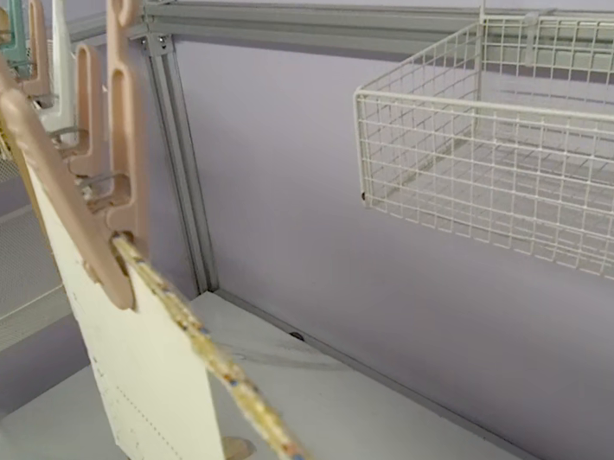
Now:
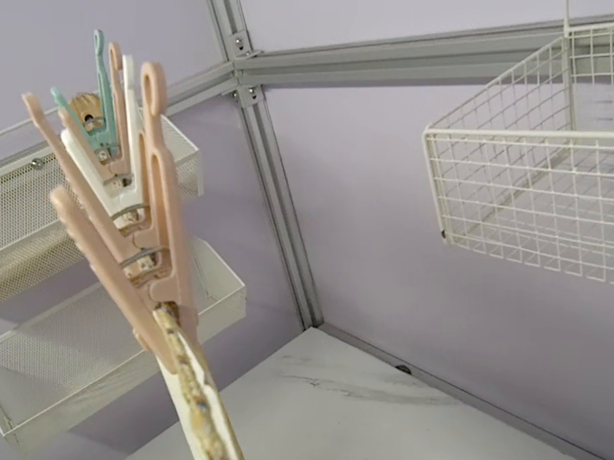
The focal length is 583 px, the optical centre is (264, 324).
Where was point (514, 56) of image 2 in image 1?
[431, 36]
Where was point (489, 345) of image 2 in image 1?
[380, 315]
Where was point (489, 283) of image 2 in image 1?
[386, 255]
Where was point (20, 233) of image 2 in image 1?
out of view
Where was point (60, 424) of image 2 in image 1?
out of view
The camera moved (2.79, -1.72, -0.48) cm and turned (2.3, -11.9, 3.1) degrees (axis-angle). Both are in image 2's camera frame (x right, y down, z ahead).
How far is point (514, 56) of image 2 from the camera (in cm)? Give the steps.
In image 1: (431, 36)
Lens distortion: small, but non-square pixels can throw off triangulation
Estimated depth ≈ 46.9 cm
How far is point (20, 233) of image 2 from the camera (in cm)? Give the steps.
In image 1: out of view, so can't triangulate
Estimated depth ≈ 70.0 cm
